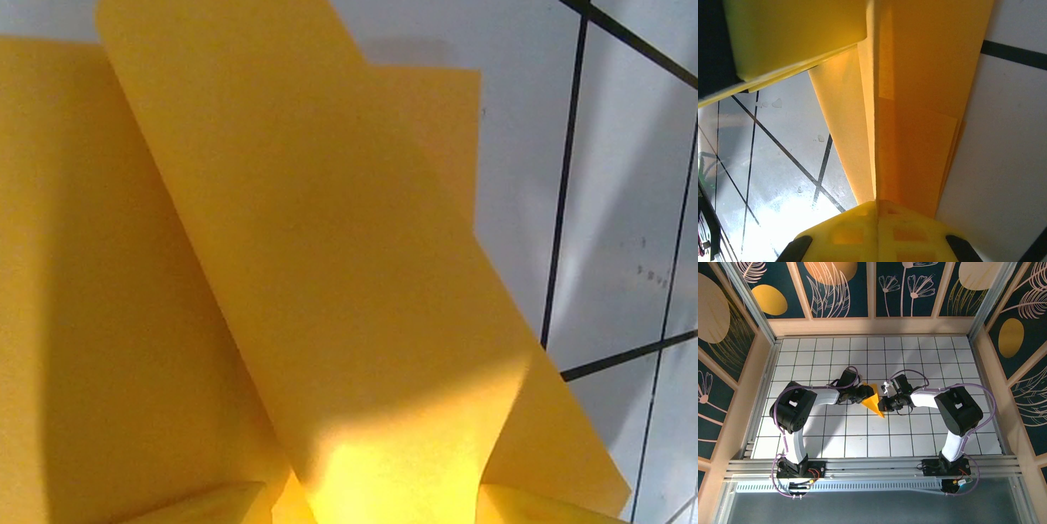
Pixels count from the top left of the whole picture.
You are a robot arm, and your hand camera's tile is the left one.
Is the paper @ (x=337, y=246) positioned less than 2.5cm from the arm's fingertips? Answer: No.
